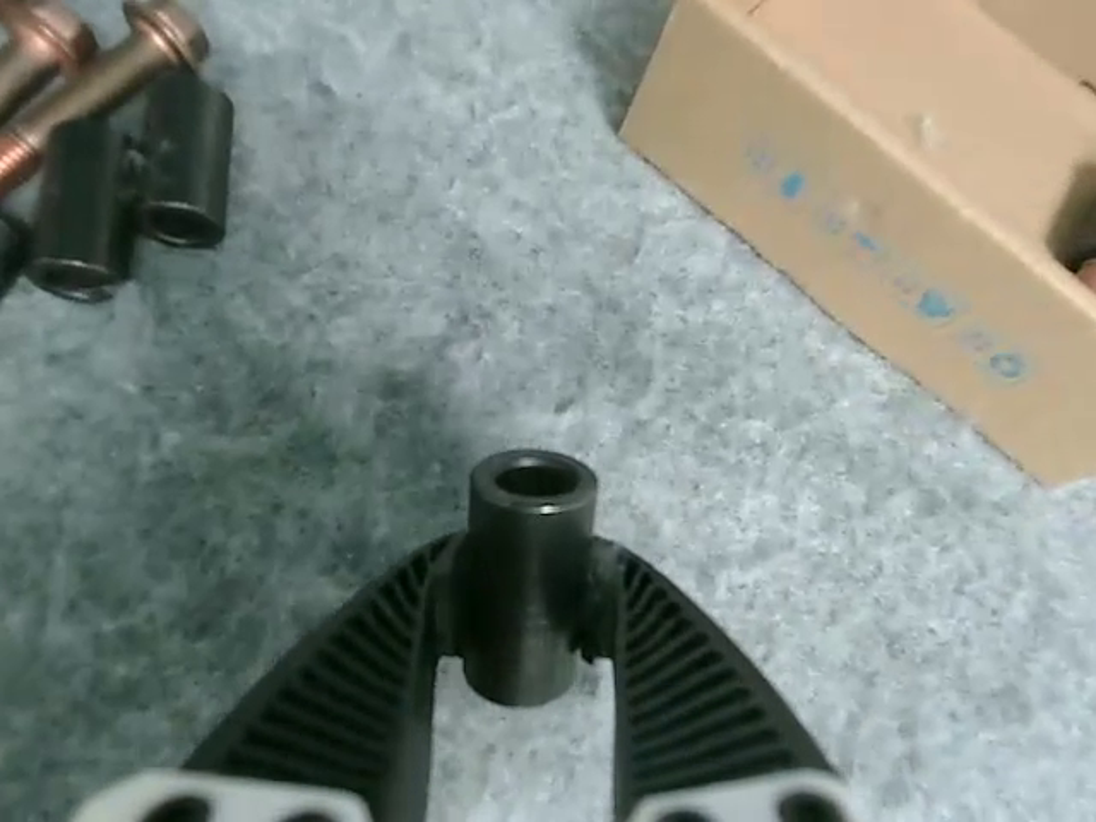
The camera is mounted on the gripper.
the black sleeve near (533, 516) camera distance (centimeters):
10.8
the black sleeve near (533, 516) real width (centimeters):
2.1
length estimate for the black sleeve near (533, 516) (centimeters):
4.0
